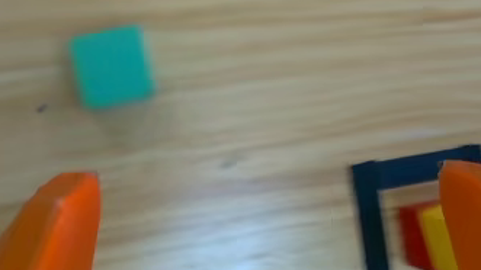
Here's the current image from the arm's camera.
how wide the small matte teal-green cube @ column 109, row 66 is? In meters, please. 0.04
